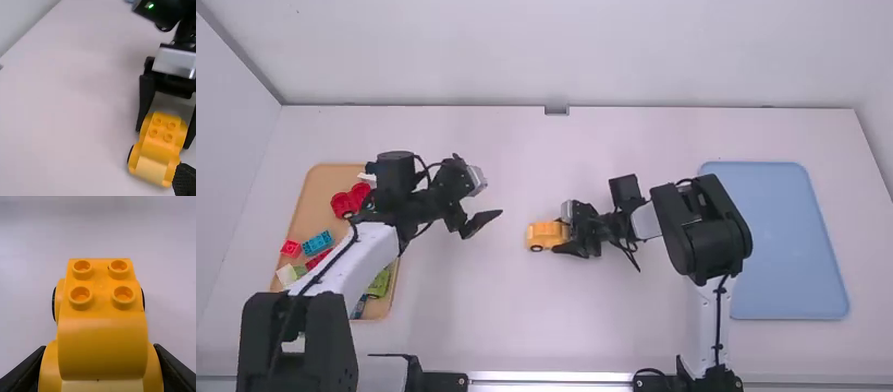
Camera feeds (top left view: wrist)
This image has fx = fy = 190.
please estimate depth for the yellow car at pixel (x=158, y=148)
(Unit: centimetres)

Roughly 22 centimetres from the viewpoint.

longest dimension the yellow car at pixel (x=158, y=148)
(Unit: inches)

3 inches or so.

